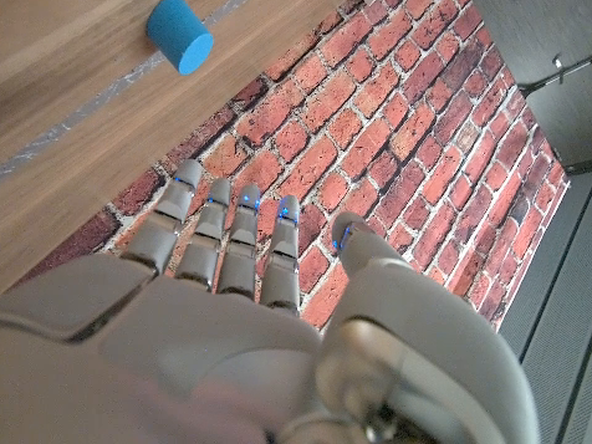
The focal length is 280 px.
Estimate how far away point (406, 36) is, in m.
0.738
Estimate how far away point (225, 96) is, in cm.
49.8
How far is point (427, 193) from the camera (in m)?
0.691
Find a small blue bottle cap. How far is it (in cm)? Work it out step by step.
Pixel: (178, 32)
Edges: (159, 50), (198, 18)
Size in the image = sqrt((198 - 159)^2 + (50 - 18)^2) = 50 px
Real size ≈ 3.8 cm
Distance from the camera = focal length * real size / size in the image = 280 * 3.8 / 50 = 21.3 cm
